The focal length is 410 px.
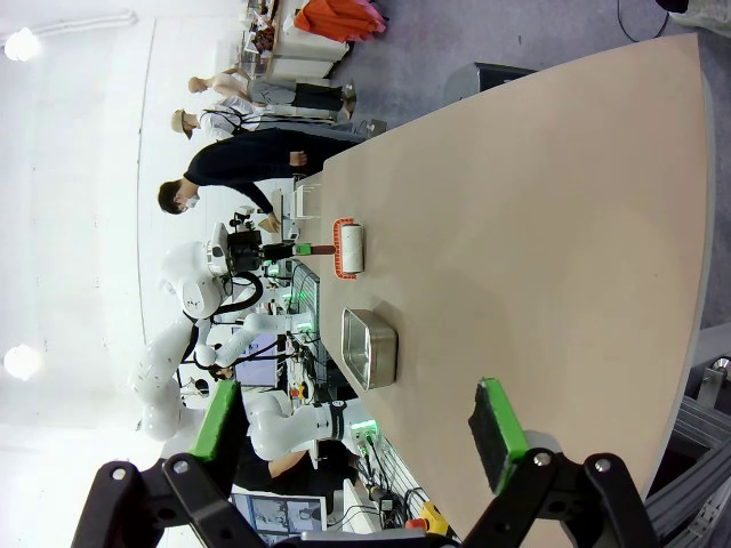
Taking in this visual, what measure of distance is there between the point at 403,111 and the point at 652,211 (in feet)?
9.00

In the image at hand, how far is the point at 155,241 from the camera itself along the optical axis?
4.50 meters

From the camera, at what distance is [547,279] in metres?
0.37

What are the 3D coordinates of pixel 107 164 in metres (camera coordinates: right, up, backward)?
(-3.085, 1.372, -4.103)

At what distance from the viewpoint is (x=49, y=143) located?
12.214ft

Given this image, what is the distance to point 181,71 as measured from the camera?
4229 millimetres

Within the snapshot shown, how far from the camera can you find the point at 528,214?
1.304ft

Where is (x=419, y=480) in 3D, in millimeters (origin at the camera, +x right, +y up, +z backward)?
(87, -337, -641)

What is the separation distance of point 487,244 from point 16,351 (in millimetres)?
5861

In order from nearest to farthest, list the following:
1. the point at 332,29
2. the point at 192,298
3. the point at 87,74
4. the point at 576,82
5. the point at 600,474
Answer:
1. the point at 600,474
2. the point at 576,82
3. the point at 192,298
4. the point at 332,29
5. the point at 87,74

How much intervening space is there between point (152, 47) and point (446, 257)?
5255 millimetres

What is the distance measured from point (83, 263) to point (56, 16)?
3.28 meters

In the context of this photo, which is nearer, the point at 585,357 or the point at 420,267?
the point at 585,357

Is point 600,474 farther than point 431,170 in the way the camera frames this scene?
No

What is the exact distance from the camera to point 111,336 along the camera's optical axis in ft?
14.52

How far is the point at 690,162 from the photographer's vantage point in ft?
0.71

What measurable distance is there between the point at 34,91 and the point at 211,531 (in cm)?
582.2

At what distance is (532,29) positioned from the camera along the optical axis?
1.44 m

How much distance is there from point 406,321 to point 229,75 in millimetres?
3844

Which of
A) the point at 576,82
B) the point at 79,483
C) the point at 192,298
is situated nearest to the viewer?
the point at 576,82

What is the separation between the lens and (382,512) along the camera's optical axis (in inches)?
46.00

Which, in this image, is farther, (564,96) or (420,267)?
(420,267)

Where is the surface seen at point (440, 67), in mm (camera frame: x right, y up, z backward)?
(433, 1273, -2228)
